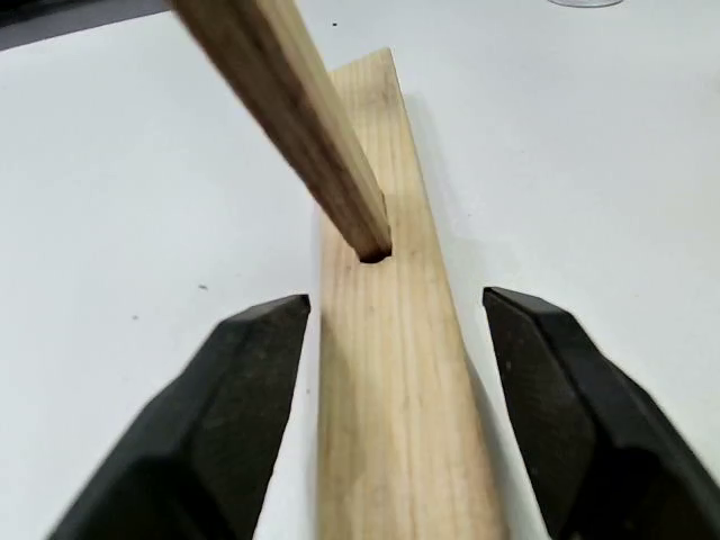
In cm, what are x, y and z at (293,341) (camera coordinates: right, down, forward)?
(-2.1, 1.4, 9.0)

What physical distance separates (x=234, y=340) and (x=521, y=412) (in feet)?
0.219

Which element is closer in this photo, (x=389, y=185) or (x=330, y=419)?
(x=330, y=419)

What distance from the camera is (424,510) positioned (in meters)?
0.069

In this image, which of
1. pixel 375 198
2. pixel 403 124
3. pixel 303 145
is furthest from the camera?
pixel 403 124

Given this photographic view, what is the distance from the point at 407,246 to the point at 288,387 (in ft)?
0.174

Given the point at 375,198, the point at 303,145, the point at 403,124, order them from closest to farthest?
the point at 303,145 → the point at 375,198 → the point at 403,124

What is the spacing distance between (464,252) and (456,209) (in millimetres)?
26

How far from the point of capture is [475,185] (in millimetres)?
166

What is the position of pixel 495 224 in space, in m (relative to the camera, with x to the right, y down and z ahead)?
(0.055, -0.028, 0.152)

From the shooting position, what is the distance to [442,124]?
19.3 cm

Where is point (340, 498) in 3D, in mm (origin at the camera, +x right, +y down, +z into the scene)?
(-7, 46, 74)

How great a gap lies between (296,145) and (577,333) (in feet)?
0.217

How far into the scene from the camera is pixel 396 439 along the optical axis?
76 mm

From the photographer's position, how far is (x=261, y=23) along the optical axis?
51mm

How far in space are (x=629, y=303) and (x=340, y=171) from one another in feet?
0.385

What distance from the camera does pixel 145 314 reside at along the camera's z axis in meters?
0.143

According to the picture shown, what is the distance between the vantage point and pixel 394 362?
3.36 inches

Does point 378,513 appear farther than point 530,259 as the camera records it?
No

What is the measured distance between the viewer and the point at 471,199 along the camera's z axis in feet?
0.531

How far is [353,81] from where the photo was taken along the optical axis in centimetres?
15.9

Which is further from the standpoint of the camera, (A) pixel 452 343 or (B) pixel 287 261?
(B) pixel 287 261

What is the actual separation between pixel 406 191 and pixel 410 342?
5.9 cm
